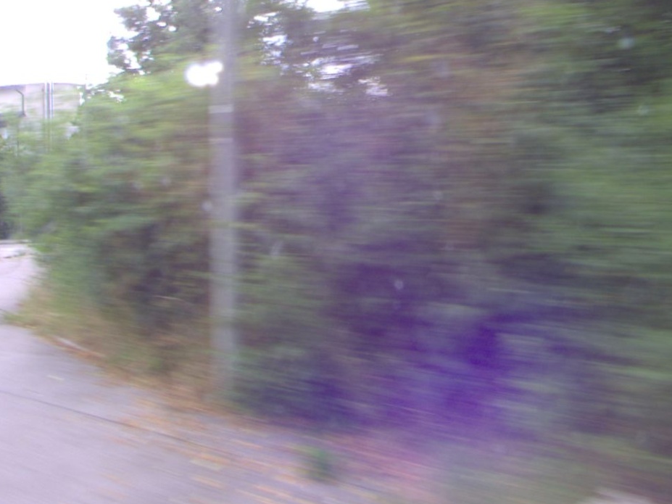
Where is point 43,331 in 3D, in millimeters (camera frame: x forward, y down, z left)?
(8267, 845, 3287)

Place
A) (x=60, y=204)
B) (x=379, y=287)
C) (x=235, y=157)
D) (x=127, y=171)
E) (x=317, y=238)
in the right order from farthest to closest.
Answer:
(x=60, y=204)
(x=127, y=171)
(x=379, y=287)
(x=235, y=157)
(x=317, y=238)

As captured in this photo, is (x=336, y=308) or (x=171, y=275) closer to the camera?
(x=336, y=308)

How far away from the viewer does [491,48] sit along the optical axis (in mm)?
5448

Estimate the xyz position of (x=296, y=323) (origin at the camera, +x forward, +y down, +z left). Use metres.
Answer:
(4.80, 0.46, 0.26)

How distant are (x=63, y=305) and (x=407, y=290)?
442 cm

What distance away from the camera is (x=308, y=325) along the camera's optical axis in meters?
4.68

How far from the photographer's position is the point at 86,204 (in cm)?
703

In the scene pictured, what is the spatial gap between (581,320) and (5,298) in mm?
9707

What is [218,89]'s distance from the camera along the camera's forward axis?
17.5 ft

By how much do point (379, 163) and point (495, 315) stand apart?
1.24m

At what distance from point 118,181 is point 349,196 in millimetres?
2349

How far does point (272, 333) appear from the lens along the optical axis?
17.1 ft

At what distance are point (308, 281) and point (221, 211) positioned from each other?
0.91 metres

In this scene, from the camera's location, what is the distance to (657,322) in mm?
3458

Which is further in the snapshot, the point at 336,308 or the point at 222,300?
the point at 222,300

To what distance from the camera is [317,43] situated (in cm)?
545

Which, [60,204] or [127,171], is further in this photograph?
[60,204]

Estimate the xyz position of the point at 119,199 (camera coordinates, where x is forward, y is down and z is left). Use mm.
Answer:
(6442, -451, 1919)

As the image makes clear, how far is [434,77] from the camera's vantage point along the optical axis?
5030mm

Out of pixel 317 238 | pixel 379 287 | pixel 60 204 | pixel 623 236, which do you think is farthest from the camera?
pixel 60 204

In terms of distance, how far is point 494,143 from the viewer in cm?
446

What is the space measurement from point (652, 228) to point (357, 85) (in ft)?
9.71
